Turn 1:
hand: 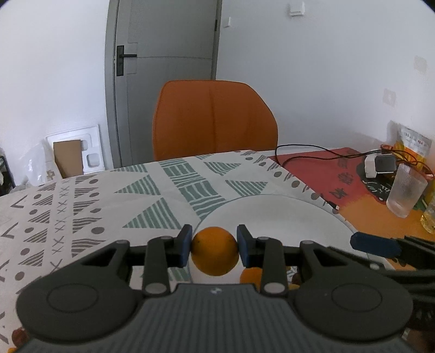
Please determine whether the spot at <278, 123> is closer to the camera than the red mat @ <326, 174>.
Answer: no
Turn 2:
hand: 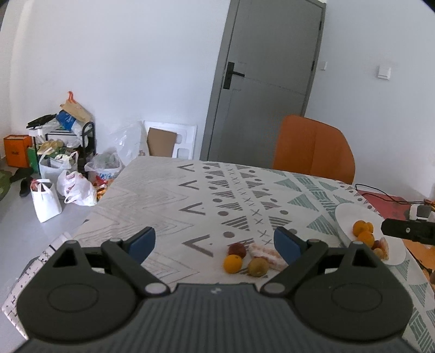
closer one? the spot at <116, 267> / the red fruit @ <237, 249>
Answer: spot at <116, 267>
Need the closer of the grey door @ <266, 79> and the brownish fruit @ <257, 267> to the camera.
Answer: brownish fruit
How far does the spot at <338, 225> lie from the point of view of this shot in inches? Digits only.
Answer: 13.0
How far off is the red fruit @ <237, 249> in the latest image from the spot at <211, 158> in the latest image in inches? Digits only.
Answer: 63.2
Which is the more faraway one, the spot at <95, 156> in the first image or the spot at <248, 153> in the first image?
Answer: spot at <95, 156> in the first image
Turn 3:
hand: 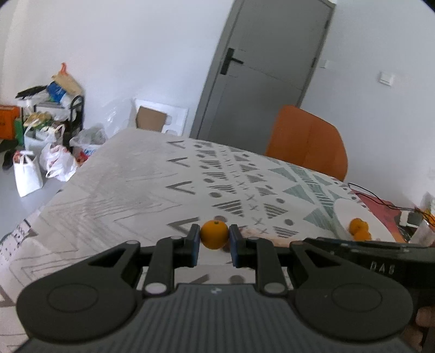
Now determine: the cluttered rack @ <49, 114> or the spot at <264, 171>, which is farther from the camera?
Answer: cluttered rack @ <49, 114>
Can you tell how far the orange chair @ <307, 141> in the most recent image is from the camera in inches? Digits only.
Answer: 33.5
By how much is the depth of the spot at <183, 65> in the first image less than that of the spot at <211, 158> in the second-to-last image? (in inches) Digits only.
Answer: 18.0
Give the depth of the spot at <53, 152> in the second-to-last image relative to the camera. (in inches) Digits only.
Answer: 49.5
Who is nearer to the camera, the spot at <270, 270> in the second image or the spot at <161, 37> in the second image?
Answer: spot at <270, 270> in the second image
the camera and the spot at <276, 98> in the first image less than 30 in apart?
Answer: no
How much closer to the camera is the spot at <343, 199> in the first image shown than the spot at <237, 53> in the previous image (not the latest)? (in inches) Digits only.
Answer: 41.7
